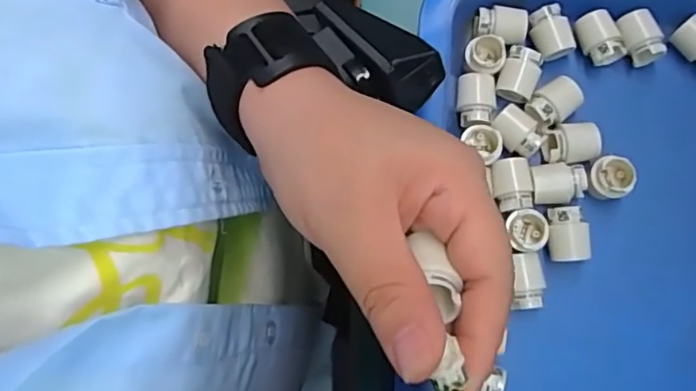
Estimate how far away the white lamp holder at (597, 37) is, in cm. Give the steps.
Endpoints: (586, 13), (613, 63)
Physical size ≈ 3.1 cm
Size in pixels = √((613 - 586)² + (63 - 13)²) = 57 px
Focal length ≈ 580 px
Depth = focal length × physical size / size in pixels = 580 × 3.1 / 57 = 31.5 cm
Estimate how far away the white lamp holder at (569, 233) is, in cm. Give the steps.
Endpoints: (569, 205), (569, 262)
Physical size ≈ 2.9 cm
Size in pixels = 262 - 205 = 57 px
Depth = focal length × physical size / size in pixels = 580 × 2.9 / 57 = 29.5 cm
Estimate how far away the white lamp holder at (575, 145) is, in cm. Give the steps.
Endpoints: (541, 145), (602, 145)
Physical size ≈ 3.2 cm
Size in pixels = 602 - 541 = 61 px
Depth = focal length × physical size / size in pixels = 580 × 3.2 / 61 = 30.4 cm
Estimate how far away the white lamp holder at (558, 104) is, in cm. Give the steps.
Endpoints: (534, 117), (576, 82)
Physical size ≈ 3.0 cm
Size in pixels = √((576 - 534)² + (117 - 82)²) = 55 px
Depth = focal length × physical size / size in pixels = 580 × 3.0 / 55 = 31.6 cm
